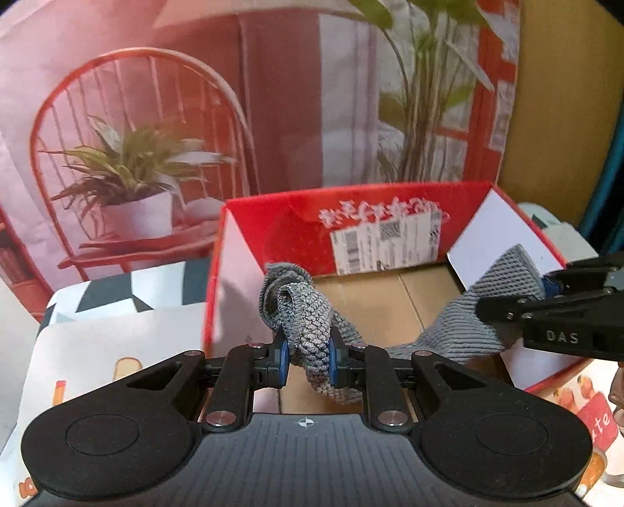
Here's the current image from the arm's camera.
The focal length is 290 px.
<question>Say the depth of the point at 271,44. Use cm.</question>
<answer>Looks like 28.8 cm.</answer>
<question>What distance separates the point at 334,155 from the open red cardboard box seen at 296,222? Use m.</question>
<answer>They're about 0.206 m apart.</answer>
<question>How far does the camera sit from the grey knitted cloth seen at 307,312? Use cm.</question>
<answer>Approximately 13.3 cm.</answer>
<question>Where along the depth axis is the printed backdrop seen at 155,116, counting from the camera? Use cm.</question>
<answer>Roughly 31.6 cm from the viewpoint.</answer>
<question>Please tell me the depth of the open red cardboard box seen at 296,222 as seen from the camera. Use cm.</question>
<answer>The open red cardboard box seen at 296,222 sits about 27.0 cm away.</answer>
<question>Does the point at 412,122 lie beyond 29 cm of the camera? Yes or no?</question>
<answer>Yes</answer>
